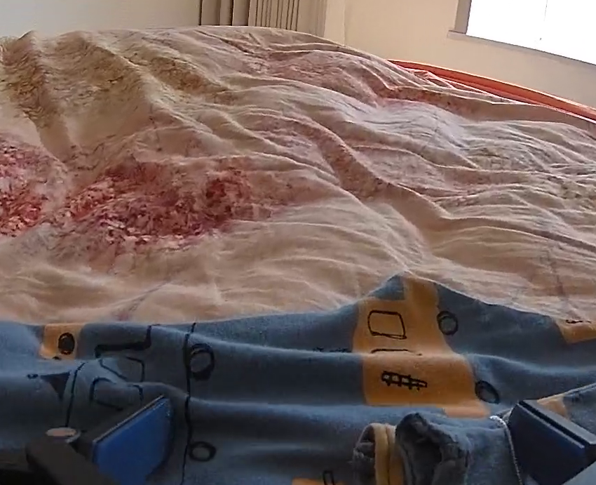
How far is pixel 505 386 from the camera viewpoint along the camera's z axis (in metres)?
0.176

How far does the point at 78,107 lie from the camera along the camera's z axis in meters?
0.400

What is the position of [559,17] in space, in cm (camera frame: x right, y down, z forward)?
(164.8, -149.3, 283.6)

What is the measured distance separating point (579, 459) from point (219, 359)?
0.112m

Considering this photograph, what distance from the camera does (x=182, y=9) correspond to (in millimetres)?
2465

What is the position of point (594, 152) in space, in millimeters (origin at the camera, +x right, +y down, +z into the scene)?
(316, -102, 490)

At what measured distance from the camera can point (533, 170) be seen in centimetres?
40.7

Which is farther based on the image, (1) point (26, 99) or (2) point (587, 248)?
(1) point (26, 99)

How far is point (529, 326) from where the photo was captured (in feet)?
0.663

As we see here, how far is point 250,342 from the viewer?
17.6cm

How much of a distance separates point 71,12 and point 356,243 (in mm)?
1871

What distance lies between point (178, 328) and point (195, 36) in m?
0.505

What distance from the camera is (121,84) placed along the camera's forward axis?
43.4cm

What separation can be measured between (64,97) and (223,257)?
10.46 inches

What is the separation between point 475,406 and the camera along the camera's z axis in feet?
0.553

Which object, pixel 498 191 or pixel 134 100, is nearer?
pixel 498 191

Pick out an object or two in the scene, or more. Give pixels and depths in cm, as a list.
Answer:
- bed (336, 182): 33.9 cm

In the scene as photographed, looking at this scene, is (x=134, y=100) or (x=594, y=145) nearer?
(x=134, y=100)
